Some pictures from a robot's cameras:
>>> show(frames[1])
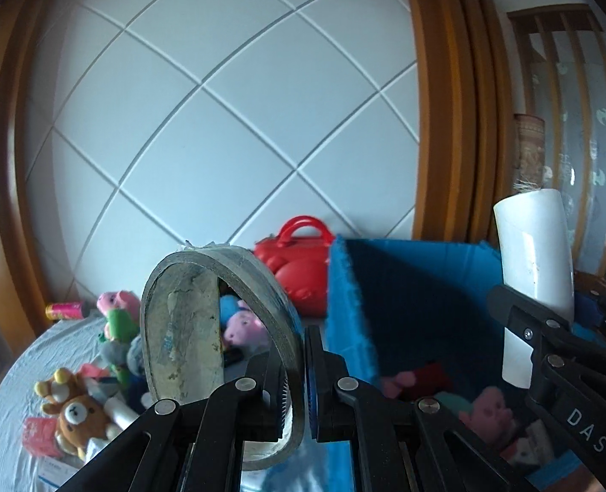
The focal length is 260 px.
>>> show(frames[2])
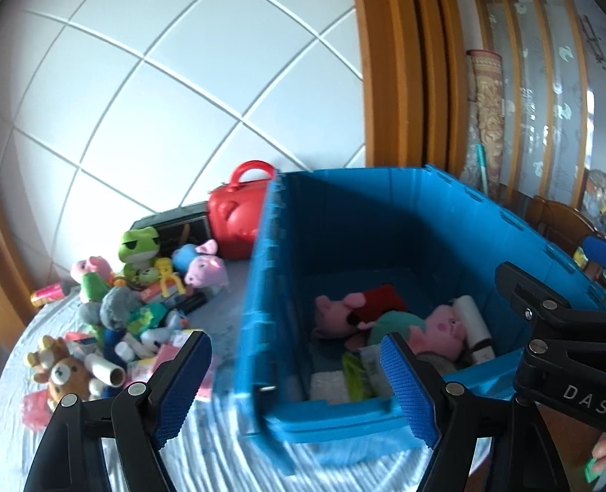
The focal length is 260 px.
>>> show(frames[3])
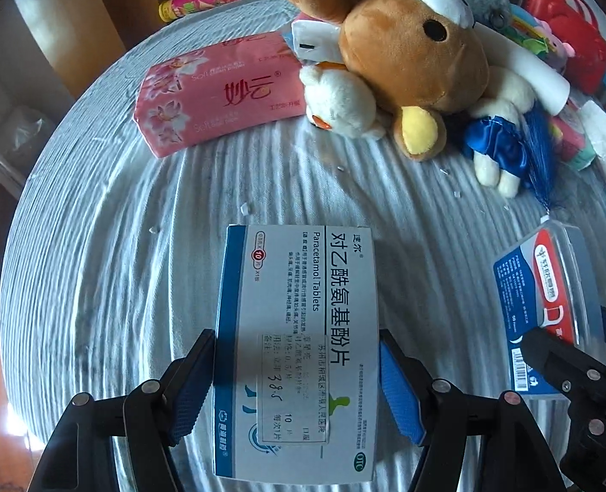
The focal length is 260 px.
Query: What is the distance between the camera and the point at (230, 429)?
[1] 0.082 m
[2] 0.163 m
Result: 1
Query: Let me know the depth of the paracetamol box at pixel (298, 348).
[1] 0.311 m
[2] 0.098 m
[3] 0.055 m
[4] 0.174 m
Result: 2
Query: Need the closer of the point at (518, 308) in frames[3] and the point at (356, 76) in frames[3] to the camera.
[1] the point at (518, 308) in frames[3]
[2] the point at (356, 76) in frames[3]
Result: 1
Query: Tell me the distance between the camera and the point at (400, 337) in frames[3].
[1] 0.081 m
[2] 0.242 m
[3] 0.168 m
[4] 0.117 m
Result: 4
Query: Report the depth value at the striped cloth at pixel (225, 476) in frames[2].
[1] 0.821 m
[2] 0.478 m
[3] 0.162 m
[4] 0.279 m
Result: 4
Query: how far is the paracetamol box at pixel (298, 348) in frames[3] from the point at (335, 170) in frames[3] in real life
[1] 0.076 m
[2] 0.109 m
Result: 2
